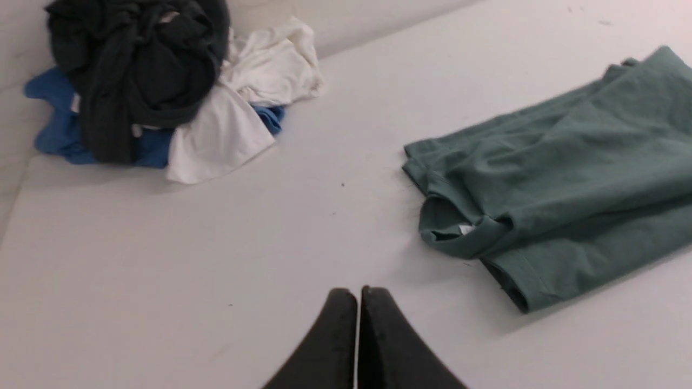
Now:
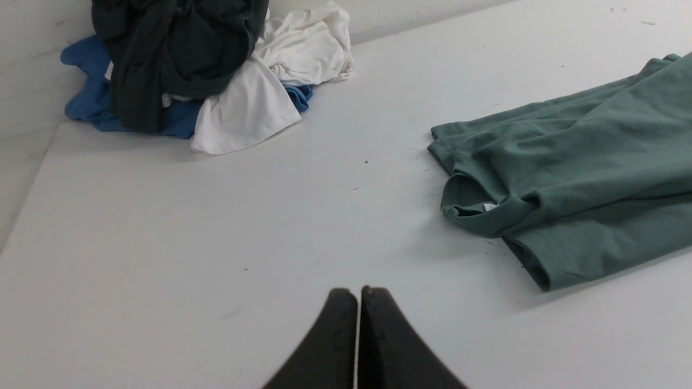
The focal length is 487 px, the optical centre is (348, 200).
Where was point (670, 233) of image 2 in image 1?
[638, 246]
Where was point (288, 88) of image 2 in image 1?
[259, 111]
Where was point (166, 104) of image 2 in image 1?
[137, 133]
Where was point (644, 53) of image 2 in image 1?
[604, 55]
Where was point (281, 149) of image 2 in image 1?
[257, 174]
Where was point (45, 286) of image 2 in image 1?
[28, 336]
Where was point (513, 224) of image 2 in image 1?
[489, 246]
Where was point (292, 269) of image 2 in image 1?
[276, 303]
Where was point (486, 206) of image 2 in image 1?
[462, 228]
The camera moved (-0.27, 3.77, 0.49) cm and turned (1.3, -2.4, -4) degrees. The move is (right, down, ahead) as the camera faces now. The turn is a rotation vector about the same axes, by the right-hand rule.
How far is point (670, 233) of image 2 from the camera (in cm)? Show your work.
Match in image 1: (638, 246)
Lens distortion: small
Without the rotation = (638, 246) rotated by (-1.3, 2.4, 4) degrees = (663, 280)
Disparity in y = 280 - 233 = 47 px
Pixels from centre = 280 - 200 = 80 px
Depth = (focal length * move down - pixels from centre * move ahead) / disparity = (487 * 3.77 - 80 * 0.49) / 47 = (1835.99 - 39.2) / 47 = 1796.79 / 47 = 38.2 cm
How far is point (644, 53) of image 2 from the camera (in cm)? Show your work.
Match in image 1: (604, 55)
Lens distortion: small
Without the rotation = (604, 55) rotated by (-1.3, 2.4, 4) degrees = (638, 83)
Disparity in y = 83 - 53 = 30 px
Pixels from centre = 83 - 200 = -117 px
Depth = (focal length * move down - pixels from centre * move ahead) / disparity = (487 * 3.77 - (-117) * 0.49) / 30 = (1835.99 - (-57.33)) / 30 = 1893.32 / 30 = 63.1 cm
